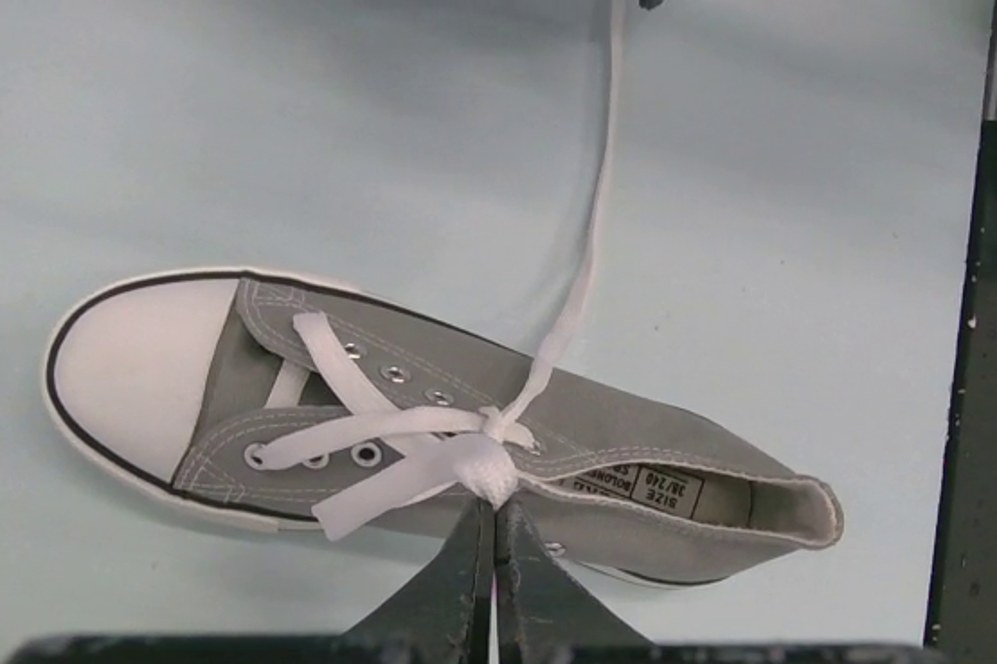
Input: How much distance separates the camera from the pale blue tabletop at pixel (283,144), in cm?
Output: About 28.1 cm from the camera.
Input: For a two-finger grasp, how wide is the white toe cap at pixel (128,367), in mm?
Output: Somewhere near 49 mm.
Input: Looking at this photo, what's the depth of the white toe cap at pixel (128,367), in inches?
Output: Depth: 8.7 in.
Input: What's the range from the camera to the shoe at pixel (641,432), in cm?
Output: About 23.2 cm from the camera.
